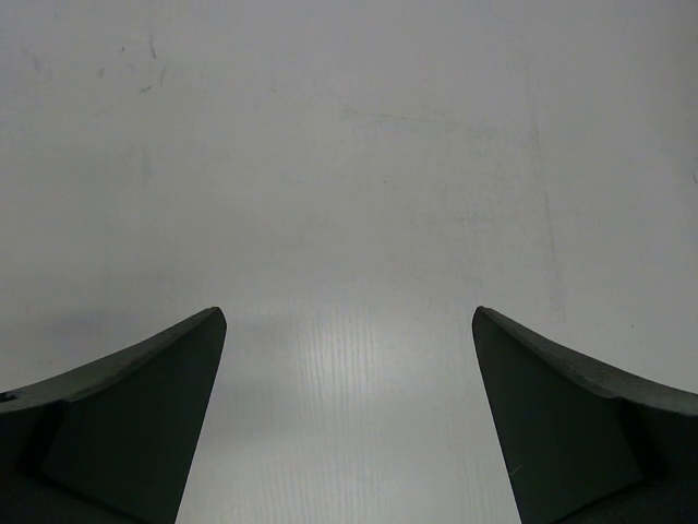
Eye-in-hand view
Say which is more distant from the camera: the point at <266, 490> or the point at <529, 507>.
the point at <266, 490>

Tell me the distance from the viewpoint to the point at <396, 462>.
~11.8 in

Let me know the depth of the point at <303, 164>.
~12.5 in

